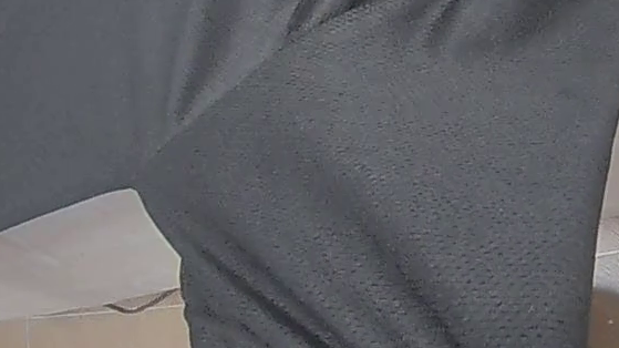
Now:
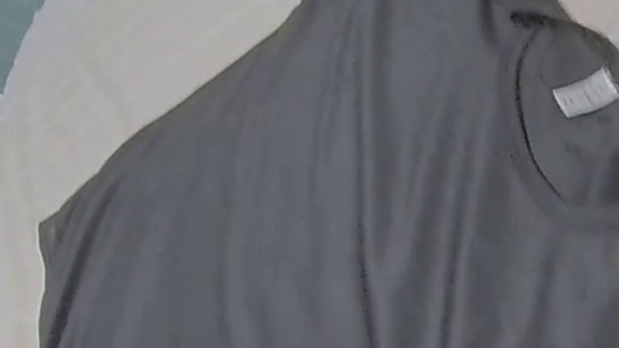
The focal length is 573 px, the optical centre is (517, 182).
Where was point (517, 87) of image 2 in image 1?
out of view
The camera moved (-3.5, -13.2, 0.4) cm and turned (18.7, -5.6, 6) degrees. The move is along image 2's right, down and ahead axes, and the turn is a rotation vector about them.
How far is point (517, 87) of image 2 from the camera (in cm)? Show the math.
In image 1: out of view, so can't triangulate
Depth ≈ 31.9 cm
